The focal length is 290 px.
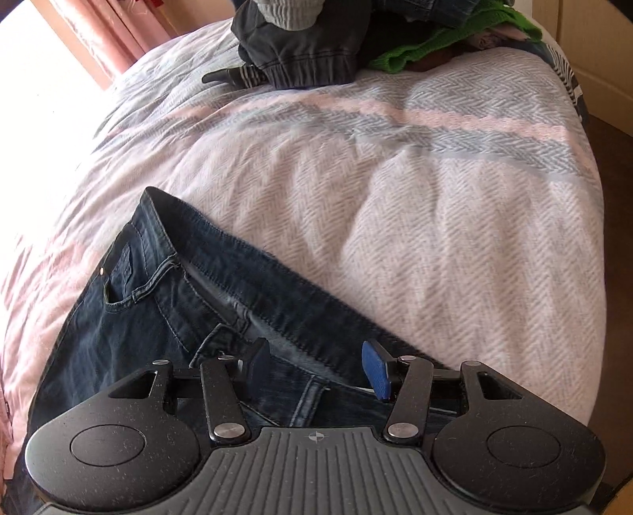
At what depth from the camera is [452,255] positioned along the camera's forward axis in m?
0.181

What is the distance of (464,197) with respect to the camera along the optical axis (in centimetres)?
19.4

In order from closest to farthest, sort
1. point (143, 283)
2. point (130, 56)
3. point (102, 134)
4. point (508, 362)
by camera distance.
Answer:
point (508, 362), point (143, 283), point (102, 134), point (130, 56)

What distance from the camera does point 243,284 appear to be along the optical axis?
8.14 inches

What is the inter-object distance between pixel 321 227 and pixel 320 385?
0.120m

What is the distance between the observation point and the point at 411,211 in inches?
8.22

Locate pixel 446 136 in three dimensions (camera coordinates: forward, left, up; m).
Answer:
(0.232, -0.123, 0.127)

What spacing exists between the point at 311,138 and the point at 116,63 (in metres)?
1.671

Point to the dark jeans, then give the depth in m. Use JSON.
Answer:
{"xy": [166, 301], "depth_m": 0.224}

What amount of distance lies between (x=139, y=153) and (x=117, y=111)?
37.0 cm

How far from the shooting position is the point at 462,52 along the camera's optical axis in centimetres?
26.5

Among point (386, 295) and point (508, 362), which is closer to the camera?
point (508, 362)

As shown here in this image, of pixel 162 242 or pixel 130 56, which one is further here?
pixel 130 56

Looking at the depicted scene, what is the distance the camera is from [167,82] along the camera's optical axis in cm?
53.7

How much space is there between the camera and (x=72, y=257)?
379mm

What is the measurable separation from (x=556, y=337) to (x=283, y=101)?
0.362m

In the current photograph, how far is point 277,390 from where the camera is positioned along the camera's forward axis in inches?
6.51

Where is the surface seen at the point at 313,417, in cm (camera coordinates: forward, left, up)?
(15.6, 0.0, -8.1)
